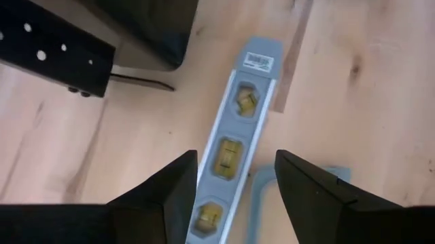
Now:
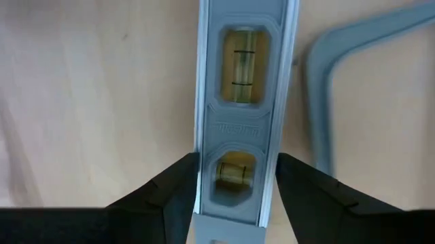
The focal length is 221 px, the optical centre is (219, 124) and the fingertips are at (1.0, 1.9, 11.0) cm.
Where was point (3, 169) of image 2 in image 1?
[72, 175]
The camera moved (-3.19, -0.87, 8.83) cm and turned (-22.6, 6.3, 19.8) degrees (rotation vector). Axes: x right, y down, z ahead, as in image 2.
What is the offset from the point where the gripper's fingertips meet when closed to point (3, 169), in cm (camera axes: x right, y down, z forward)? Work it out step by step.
Same point in image 1: (72, 175)
Lens distortion: small
With the camera's turn undone = (72, 175) rotated by (22.6, -6.3, -19.8) degrees = (57, 141)
Shift in x = 57 - 3 = 54 px
Pixels from centre = 57 - 219 = -162 px
Depth = (focal length * move right - pixels from centre * move ahead) / shift = (221 * (-3.19) - (-162) * 8.83) / 54 = (-704.99 - (-1430.46)) / 54 = 725.47 / 54 = 13.4 cm
Right of the camera = (x - centre x) * depth / focal length = (3 - 219) * 13.4 / 221 = -13.1 cm
Down from the camera = (y - centre y) * depth / focal length = (169 - 124) * 13.4 / 221 = 2.7 cm
From the fingertips = (right, down, depth) - fingertips = (-13.1, 2.7, 13.4) - (1.0, 1.9, 11.0) = (-14.1, 0.8, 2.4) cm
Between the fingers? no
